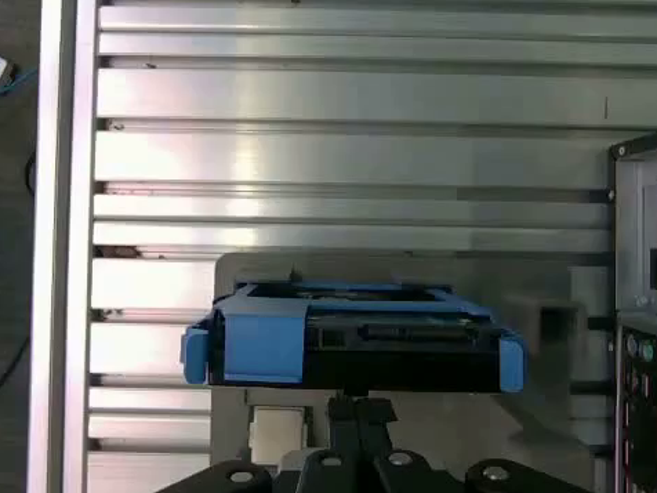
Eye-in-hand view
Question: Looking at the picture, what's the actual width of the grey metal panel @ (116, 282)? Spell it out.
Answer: Three centimetres

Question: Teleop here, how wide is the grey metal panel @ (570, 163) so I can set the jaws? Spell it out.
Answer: Three centimetres

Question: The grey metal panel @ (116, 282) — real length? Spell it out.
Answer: Eight centimetres

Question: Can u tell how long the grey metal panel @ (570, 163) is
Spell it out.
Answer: Thirty-two centimetres

